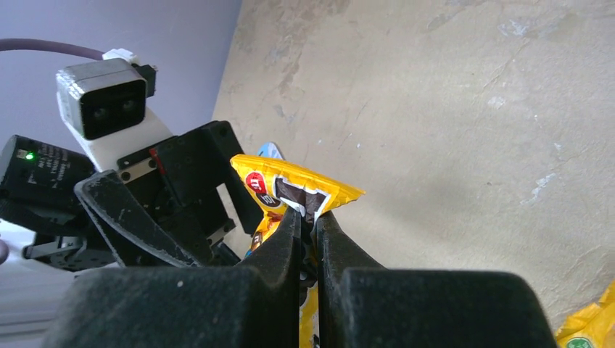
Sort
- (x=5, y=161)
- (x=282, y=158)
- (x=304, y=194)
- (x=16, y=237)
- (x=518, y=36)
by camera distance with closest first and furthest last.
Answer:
(x=304, y=194)
(x=5, y=161)
(x=518, y=36)
(x=16, y=237)
(x=282, y=158)

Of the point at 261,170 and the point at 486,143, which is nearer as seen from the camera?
the point at 261,170

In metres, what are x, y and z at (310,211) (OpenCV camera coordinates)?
(-0.001, 0.013, 0.128)

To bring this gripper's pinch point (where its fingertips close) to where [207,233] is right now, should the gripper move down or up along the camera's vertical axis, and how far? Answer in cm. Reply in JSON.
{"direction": "down", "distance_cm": 2.9}

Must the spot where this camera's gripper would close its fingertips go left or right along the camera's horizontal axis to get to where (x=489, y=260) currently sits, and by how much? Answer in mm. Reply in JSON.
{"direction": "right", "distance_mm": 140}

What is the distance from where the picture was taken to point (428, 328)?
3.0cm

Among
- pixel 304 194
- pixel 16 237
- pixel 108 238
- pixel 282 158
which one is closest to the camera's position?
pixel 304 194

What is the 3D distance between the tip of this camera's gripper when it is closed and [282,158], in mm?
340

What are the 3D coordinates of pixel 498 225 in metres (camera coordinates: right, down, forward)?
(0.145, 0.036, 0.245)

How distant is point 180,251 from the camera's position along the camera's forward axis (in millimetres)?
190

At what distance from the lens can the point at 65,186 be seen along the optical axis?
23.4 centimetres

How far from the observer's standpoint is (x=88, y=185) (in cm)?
17.7

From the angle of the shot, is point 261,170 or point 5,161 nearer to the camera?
point 261,170

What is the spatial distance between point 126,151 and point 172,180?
36 mm

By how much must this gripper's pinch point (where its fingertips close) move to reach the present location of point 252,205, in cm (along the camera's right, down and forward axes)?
(-4.6, 0.5, 9.5)

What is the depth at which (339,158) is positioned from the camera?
0.392 meters

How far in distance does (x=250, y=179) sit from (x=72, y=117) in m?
0.136

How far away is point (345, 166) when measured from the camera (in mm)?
382

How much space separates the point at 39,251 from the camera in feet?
0.949

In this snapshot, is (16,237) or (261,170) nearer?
(261,170)

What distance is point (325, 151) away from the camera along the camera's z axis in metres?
0.413

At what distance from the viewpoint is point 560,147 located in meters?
0.223

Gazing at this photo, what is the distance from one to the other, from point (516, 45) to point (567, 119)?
0.077 metres

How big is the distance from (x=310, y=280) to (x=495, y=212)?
199 mm

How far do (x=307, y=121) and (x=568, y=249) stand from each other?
33.1cm

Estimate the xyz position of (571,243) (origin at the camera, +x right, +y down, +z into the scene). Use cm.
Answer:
(17.4, 4.4, 21.0)

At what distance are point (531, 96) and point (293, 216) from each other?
0.745 feet
